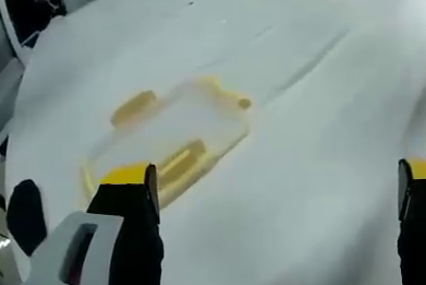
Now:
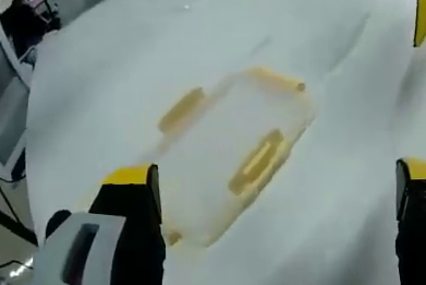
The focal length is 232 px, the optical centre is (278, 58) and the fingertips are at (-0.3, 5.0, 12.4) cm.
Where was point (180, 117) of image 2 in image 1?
[132, 114]
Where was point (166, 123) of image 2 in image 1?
[117, 118]
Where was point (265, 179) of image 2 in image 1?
[185, 184]
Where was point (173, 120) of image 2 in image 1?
[125, 116]
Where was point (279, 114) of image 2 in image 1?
[217, 126]
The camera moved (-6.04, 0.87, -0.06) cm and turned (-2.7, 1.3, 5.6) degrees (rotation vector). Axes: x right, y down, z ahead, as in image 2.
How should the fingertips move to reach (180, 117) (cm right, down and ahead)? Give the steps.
Match in image 1: (132, 114)
Lens distortion: too large to triangulate
Estimated depth: about 20.9 cm
Right of the camera: about -9.7 cm
Down from the camera: about 5.8 cm
Offset = (right, down, depth) - fingertips = (-9.7, 5.8, 20.9) - (-0.3, 5.0, 12.4) = (-9.4, 0.8, 8.5) cm
Would closing now pinch that exact spot? no
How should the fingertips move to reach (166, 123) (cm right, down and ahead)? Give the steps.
Match in image 1: (117, 118)
Lens distortion: too large to triangulate
Estimated depth: about 19.4 cm
Right of the camera: about -10.6 cm
Down from the camera: about 6.2 cm
Offset = (right, down, depth) - fingertips = (-10.6, 6.2, 19.4) - (-0.3, 5.0, 12.4) = (-10.3, 1.2, 7.0) cm
Would closing now pinch that exact spot? no
